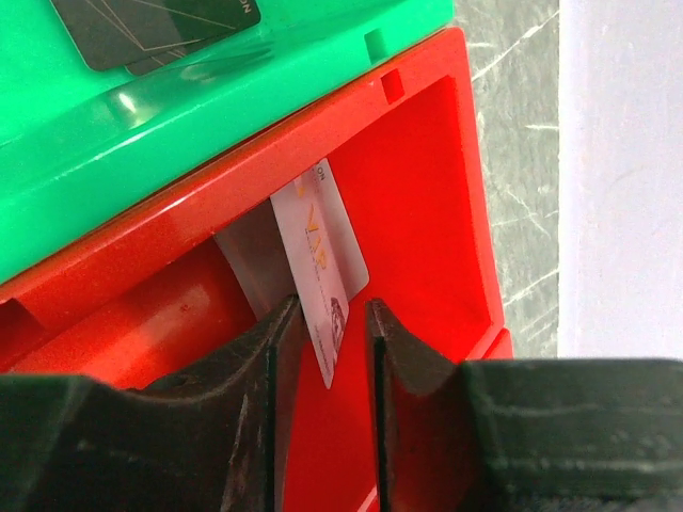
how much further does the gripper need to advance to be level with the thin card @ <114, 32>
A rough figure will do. 5cm
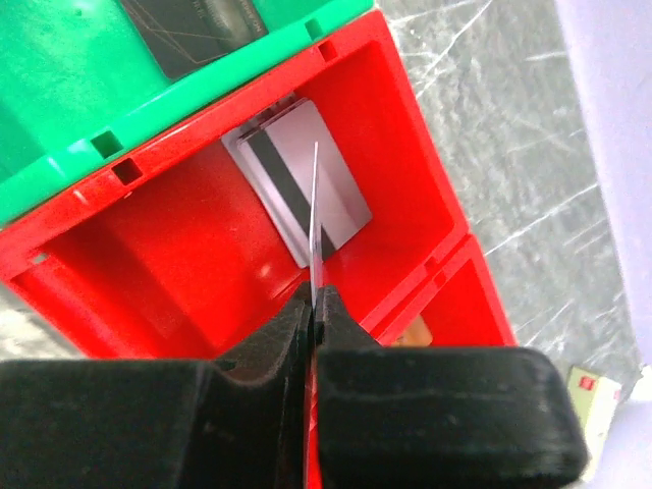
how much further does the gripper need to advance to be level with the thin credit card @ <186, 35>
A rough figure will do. 12cm
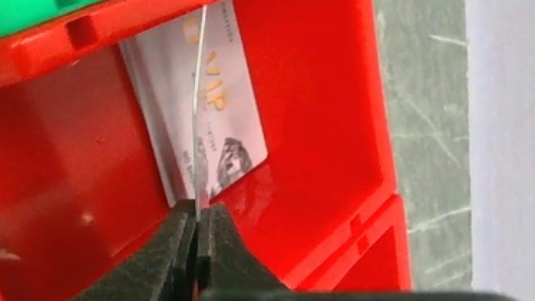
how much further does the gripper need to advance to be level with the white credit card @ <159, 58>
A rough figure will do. 9cm
